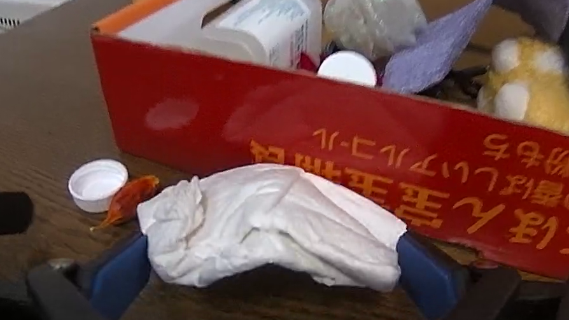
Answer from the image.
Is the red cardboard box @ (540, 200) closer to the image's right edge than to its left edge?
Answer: yes
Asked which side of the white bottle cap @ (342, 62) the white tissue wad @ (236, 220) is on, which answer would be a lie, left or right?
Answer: right
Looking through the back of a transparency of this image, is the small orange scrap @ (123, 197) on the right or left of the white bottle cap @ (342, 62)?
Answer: right
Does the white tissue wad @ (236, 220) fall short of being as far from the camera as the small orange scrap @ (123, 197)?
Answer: yes
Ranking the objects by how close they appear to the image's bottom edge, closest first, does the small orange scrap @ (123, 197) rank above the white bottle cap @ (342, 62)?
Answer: yes
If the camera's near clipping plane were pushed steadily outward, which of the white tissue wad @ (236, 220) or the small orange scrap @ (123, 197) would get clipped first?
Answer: the white tissue wad
